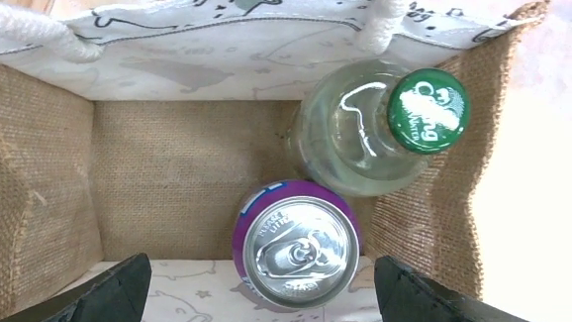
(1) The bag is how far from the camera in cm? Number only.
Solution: 21.3
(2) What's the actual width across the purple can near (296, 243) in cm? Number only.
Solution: 6.0
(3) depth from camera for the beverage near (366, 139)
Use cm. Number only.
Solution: 15.2
